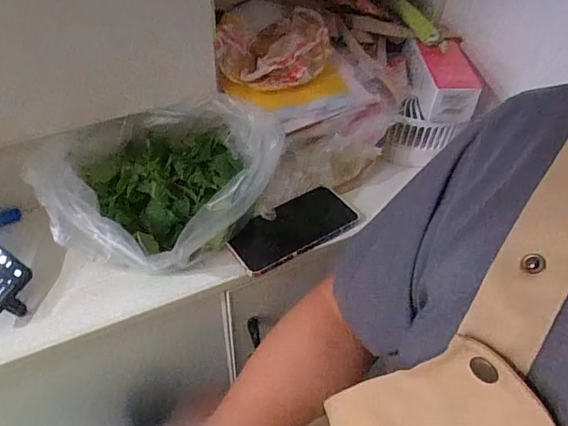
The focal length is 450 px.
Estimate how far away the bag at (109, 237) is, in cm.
52.8
